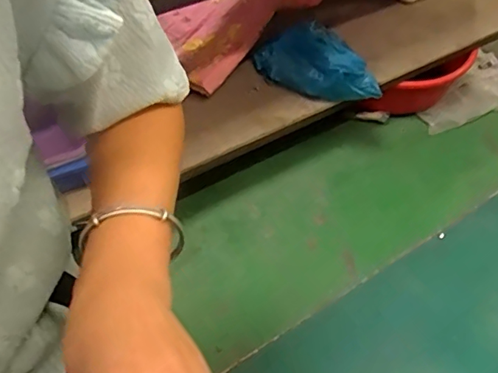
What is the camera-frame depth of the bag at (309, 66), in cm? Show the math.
Edge pixels: (271, 39), (377, 98)
Real size parallel to the image plane ≈ 27.7 cm
Apparent size = √((377 - 271)² + (98 - 39)²) = 121 px
Focal length ≈ 490 px
Distance from the camera = focal length × real size / apparent size = 490 × 27.7 / 121 = 112.2 cm
